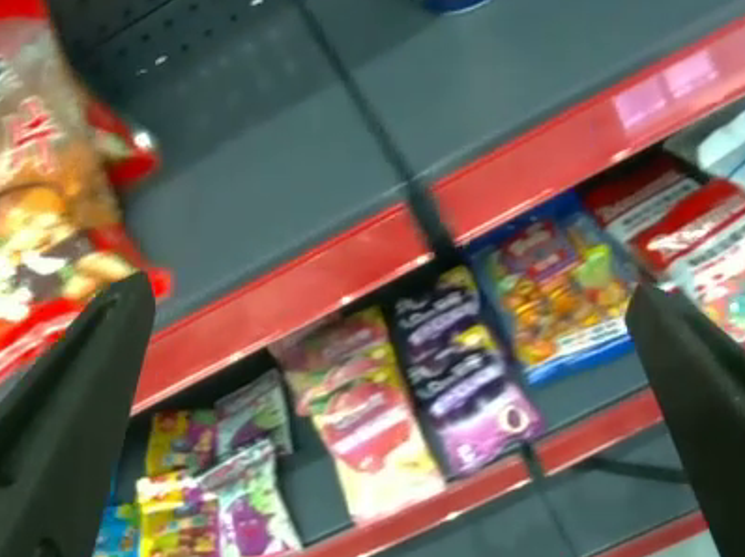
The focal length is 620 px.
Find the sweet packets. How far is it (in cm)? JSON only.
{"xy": [427, 387], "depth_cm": 73.9}
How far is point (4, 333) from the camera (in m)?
0.398
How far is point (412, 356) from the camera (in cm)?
76.8
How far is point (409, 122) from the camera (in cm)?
38.6
